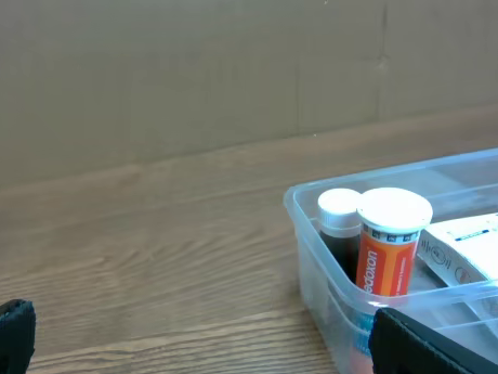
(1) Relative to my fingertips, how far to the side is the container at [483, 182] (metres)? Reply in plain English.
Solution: To be in line with the container at [483, 182], the fingertips should slide 0.241 m to the right.
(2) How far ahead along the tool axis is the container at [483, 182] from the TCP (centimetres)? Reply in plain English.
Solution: Looking down the gripper's axis, the fingertips are behind the container at [483, 182] by 20.2 cm.
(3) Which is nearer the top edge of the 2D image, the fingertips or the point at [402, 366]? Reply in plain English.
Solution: The fingertips are closer to the top edge than the point at [402, 366].
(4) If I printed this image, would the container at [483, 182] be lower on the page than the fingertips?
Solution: No.
